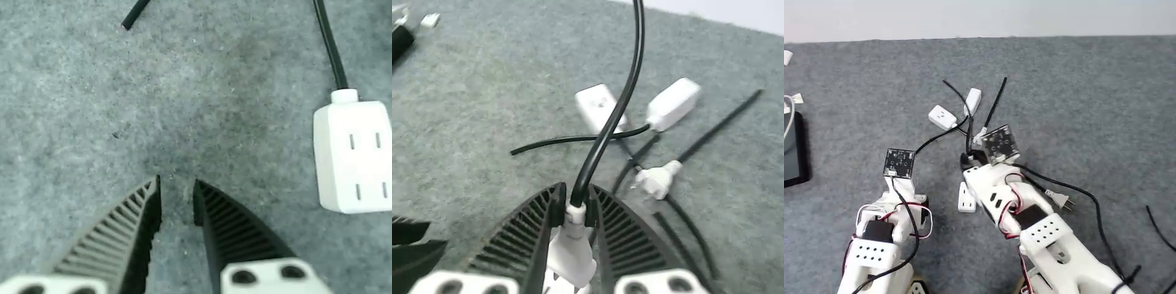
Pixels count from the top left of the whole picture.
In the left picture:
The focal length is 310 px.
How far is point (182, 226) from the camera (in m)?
0.135
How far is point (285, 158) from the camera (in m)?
0.142
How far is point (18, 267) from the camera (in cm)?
12.9
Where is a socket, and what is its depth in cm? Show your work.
Pixel: (356, 154)
Edge pixels: (349, 89), (362, 213)
Span in the image = √((362 - 349)² + (213 - 89)²) = 125 px
True span ≈ 5.1 cm
Distance from the camera = focal length · true span / span in the image = 310 · 5.1 / 125 = 12.6 cm
